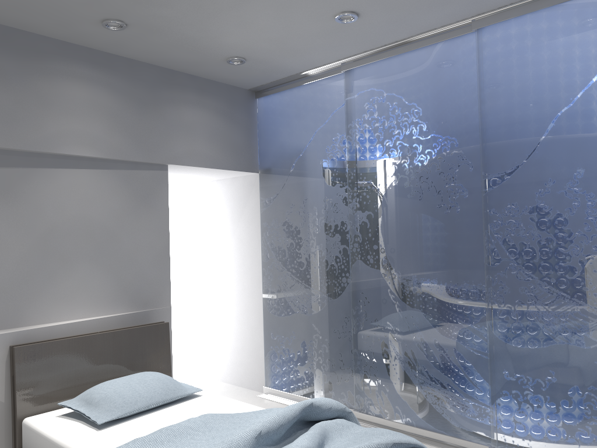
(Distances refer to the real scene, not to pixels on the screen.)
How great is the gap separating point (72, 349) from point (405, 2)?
9.52 ft

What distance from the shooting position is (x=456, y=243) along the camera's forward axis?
336cm

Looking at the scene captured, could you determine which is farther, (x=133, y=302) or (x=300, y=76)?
(x=300, y=76)

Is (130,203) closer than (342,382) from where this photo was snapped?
Yes

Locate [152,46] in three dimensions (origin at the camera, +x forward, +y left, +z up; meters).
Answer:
(3.57, 1.01, 1.22)

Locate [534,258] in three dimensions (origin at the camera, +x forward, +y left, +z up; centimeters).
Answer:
(301, -137, -20)

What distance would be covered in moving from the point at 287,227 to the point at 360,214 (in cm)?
79

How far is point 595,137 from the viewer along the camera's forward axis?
110 inches

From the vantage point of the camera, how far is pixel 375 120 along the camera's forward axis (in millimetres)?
3796

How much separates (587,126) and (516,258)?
2.72 ft

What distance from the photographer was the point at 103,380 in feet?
11.0

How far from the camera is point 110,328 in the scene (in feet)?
11.7

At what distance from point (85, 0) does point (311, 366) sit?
10.1 feet

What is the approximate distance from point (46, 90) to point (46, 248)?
3.32 feet

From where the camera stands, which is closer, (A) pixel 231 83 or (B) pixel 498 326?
(B) pixel 498 326

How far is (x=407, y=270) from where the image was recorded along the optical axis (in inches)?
142

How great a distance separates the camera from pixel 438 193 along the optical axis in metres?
3.45

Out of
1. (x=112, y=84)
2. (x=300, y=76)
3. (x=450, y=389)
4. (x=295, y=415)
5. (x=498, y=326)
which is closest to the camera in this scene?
(x=295, y=415)

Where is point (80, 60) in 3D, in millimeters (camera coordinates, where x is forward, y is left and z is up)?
(3497, 1473, 1106)

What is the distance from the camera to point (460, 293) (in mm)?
3343

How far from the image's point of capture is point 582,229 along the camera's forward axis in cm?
284

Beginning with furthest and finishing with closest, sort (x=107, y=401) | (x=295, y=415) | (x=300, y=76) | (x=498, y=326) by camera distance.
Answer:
(x=300, y=76)
(x=498, y=326)
(x=107, y=401)
(x=295, y=415)

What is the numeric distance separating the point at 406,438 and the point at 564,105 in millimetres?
1994
